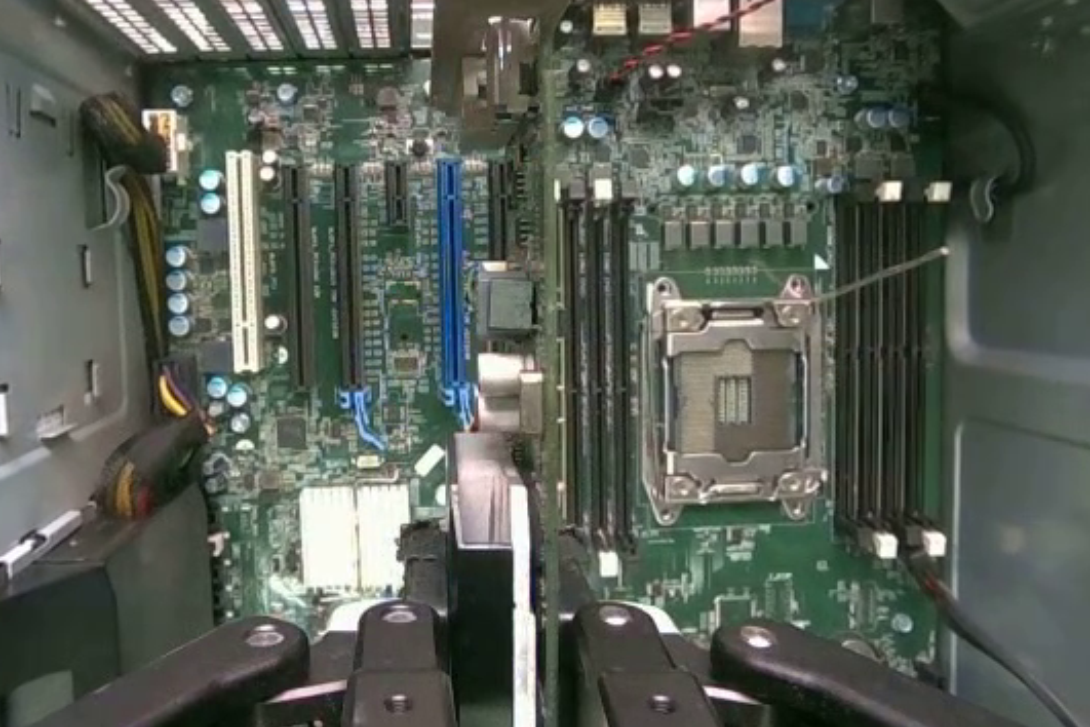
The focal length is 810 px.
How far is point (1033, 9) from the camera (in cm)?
26.1
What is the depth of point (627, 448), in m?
0.332
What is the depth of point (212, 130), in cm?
32.2
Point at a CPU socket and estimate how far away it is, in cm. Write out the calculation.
Pixel: (729, 366)
Edges: (729, 301), (732, 503)
Span in the image = √((732 − 729)² + (503 − 301)²) = 202 px
True span ≈ 8.4 cm
Depth = focal length × true span / span in the image = 810 × 8.4 / 202 = 33.7 cm
